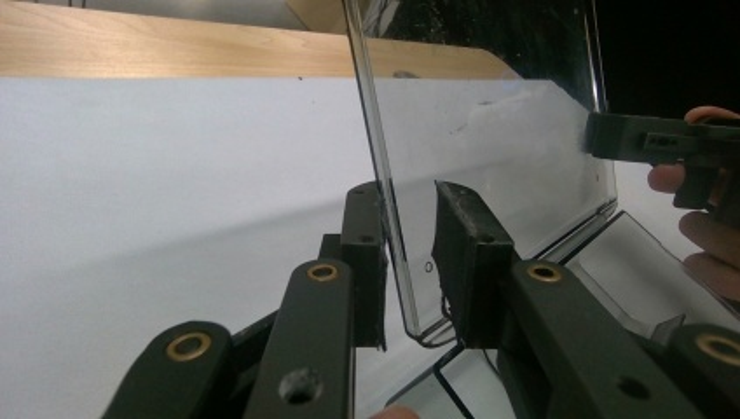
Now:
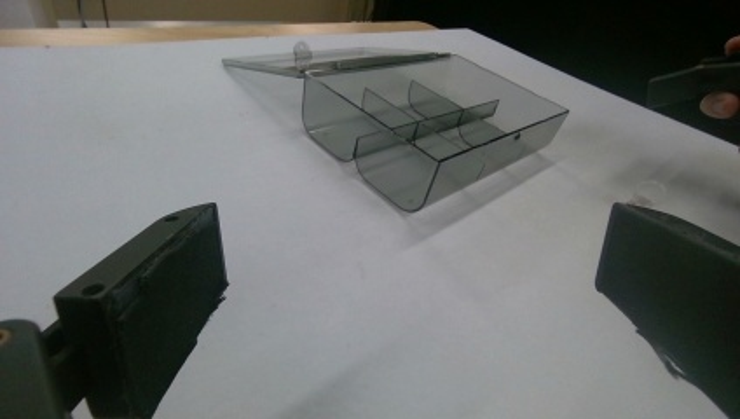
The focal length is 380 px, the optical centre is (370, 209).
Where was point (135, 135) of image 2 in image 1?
out of view
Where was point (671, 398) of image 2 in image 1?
out of view
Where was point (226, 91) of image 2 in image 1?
[211, 259]
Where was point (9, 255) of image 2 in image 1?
out of view
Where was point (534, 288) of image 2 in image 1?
out of view
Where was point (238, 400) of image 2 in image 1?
out of view
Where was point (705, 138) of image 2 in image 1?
out of view
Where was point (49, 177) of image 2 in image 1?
out of view
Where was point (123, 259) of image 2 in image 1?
on the gripper
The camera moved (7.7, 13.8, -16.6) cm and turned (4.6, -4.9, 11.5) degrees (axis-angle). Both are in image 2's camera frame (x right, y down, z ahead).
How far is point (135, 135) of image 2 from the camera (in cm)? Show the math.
Match in image 1: out of view, so can't triangulate
Depth by eye ≈ 24.0 cm
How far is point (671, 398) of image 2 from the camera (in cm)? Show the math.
Match in image 1: out of view, so can't triangulate
Depth by eye ≈ 17.4 cm
